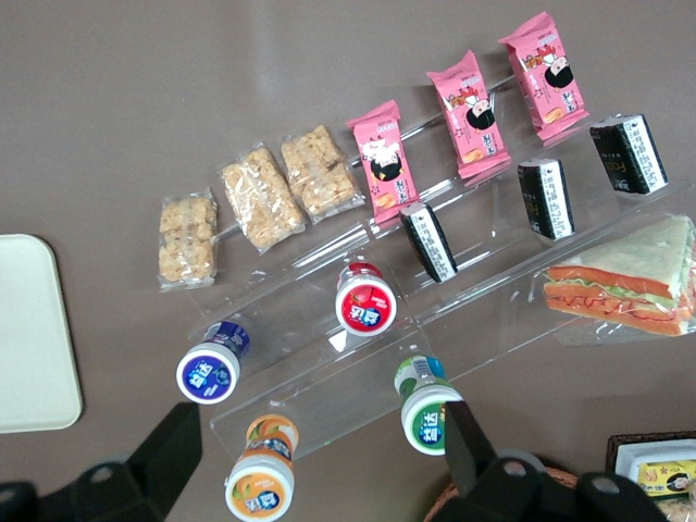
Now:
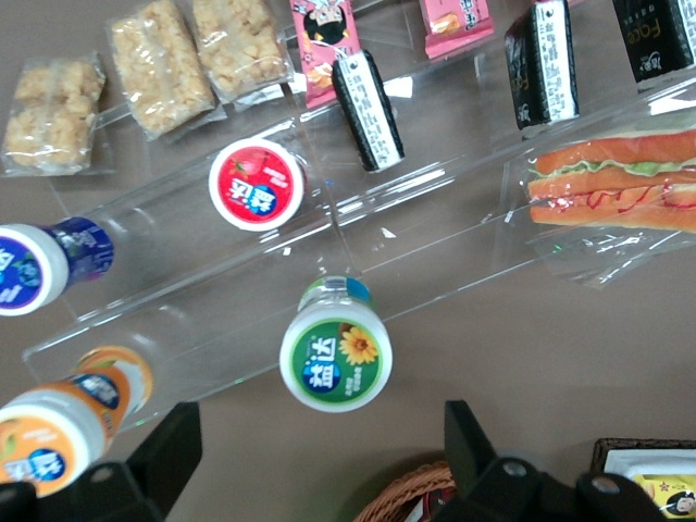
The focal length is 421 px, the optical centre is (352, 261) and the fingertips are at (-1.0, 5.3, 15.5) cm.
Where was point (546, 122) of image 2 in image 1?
[552, 238]
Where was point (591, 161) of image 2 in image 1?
[584, 279]
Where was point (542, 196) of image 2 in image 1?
[553, 293]
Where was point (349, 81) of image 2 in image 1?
[418, 227]
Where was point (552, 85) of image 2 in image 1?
[555, 215]
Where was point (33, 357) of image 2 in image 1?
[216, 424]
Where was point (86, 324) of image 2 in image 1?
[249, 399]
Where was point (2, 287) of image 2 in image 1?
[206, 386]
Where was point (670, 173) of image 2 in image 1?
[632, 298]
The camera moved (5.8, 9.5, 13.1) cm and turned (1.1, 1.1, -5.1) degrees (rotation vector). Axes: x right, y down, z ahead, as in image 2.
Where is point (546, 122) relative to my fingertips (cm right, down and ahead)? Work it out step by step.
Match in image 1: (552, 238)
Lens distortion: small
Corrected for the turn = (552, 238) rotated by (-1.1, -1.1, 5.1) degrees = (543, 264)
Shift in y = 264 - 122 = 142 px
Pixels from centre = 264 - 261 = 3 px
Depth = (focal length * move down - pixels from centre * move ahead) / shift = (421 * 9.5 - 3 * 13.1) / 142 = (3999.5 - 39.3) / 142 = 3960.2 / 142 = 27.9 cm
Right of the camera ~ 13.0 cm
Down from the camera ~ -9.4 cm
From the fingertips = (right, down, depth) - fingertips = (13.0, -9.4, 27.9) - (-1.0, 5.3, 15.5) = (14.0, -14.7, 12.4) cm
Between the fingers? no
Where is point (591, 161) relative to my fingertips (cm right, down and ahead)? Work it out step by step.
Match in image 1: (584, 279)
Lens distortion: small
Corrected for the turn = (584, 279) rotated by (-1.1, -1.1, 5.1) degrees = (571, 307)
Shift in y = 307 - 161 = 146 px
Pixels from centre = 307 - 261 = 46 px
Depth = (focal length * move down - pixels from centre * move ahead) / shift = (421 * 9.5 - 46 * 13.1) / 146 = (3999.5 - 602.6) / 146 = 3396.9 / 146 = 23.3 cm
Right of the camera = (x - centre x) * depth / focal length = (591 - 352) * 23.3 / 421 = 13.2 cm
Down from the camera = (y - centre y) * depth / focal length = (161 - 261) * 23.3 / 421 = -5.5 cm
From the fingertips = (right, down, depth) - fingertips = (13.2, -5.5, 23.3) - (-1.0, 5.3, 15.5) = (14.2, -10.8, 7.8) cm
Between the fingers? no
